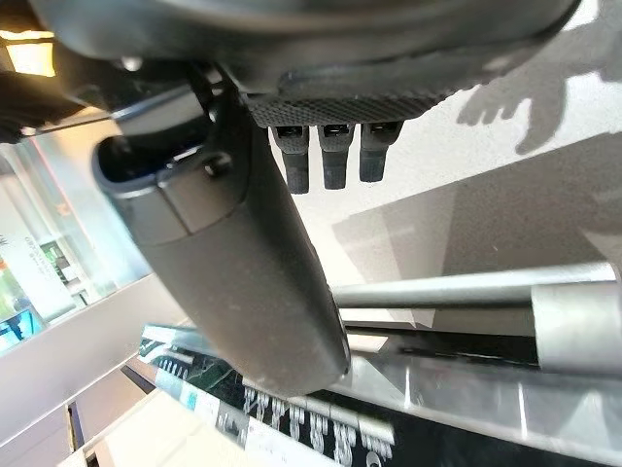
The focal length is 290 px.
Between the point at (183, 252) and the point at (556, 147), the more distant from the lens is the point at (556, 147).
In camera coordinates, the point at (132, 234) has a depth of 6 centimetres.
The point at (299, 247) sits 7 centimetres from the camera.
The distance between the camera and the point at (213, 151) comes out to 5 centimetres.
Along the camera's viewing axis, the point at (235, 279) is 7 centimetres out.
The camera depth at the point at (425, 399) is 12 centimetres.
